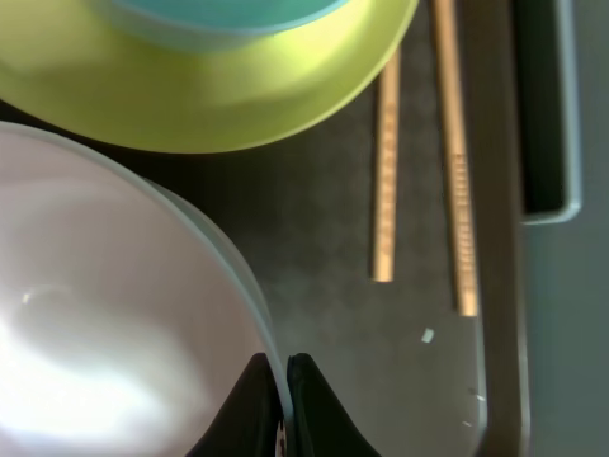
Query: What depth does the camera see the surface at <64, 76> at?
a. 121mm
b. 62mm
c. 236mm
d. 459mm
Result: a
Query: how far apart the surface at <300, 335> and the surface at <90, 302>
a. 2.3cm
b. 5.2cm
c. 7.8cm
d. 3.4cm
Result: c
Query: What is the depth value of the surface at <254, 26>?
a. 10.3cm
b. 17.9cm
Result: a
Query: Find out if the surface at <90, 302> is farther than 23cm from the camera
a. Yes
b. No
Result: b
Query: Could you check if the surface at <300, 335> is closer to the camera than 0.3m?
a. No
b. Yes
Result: b
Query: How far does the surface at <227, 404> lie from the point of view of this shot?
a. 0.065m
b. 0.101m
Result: a
